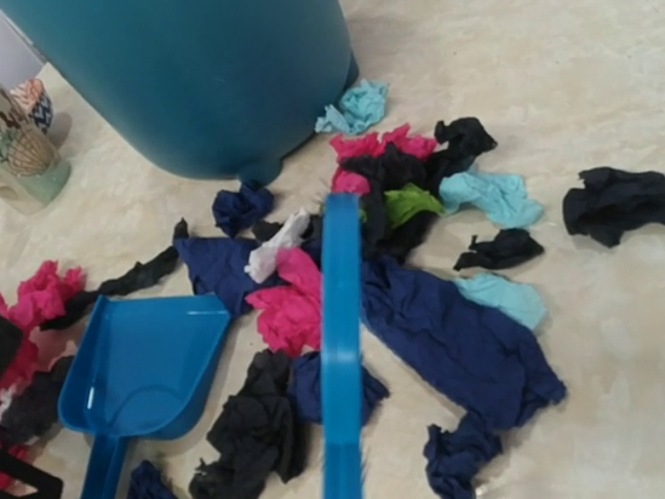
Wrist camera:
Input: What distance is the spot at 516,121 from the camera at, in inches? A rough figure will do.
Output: 16 inches.
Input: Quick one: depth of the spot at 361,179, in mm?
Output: 368 millimetres.
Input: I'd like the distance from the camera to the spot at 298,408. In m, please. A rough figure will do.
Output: 0.33 metres.
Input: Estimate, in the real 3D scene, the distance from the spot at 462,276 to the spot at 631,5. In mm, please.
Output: 274 millimetres.
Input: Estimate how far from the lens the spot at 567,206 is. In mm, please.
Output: 336 millimetres.
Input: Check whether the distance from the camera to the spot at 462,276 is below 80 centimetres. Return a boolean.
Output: True
